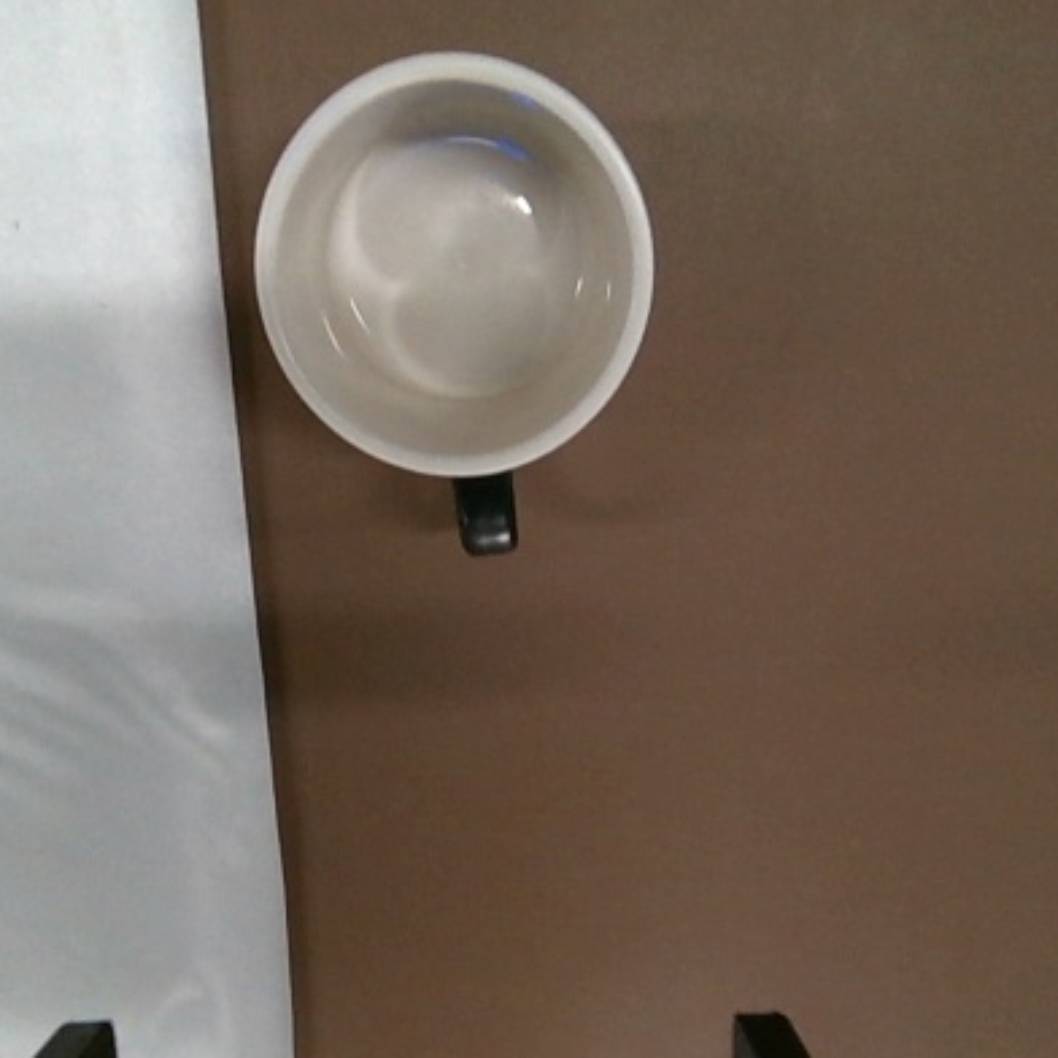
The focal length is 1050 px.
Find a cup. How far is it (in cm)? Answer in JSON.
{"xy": [452, 222], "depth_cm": 32.2}
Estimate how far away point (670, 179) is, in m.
0.318
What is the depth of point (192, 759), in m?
0.390
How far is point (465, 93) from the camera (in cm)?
25.6
